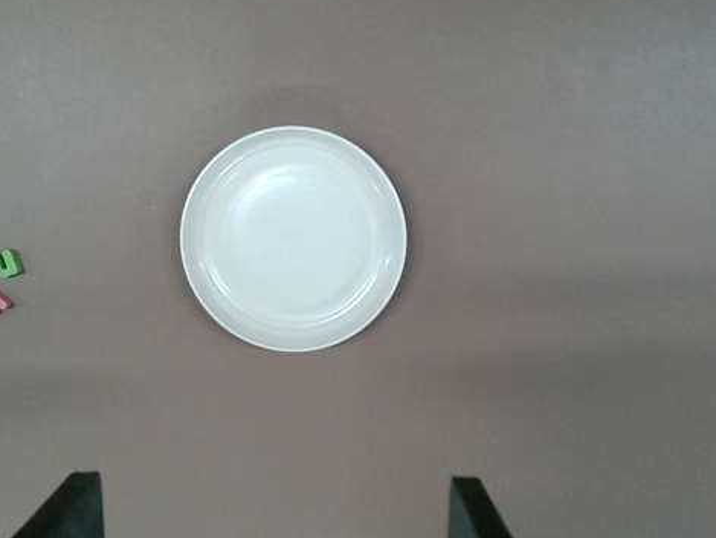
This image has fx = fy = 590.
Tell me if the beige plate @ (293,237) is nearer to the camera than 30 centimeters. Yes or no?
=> no
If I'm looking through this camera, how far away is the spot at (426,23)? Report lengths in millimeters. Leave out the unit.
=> 513
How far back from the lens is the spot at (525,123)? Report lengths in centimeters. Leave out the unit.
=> 53.1
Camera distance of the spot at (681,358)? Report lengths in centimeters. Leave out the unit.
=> 57.2
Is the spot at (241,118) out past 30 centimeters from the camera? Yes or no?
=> yes
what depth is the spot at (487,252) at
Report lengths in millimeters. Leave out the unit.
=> 549
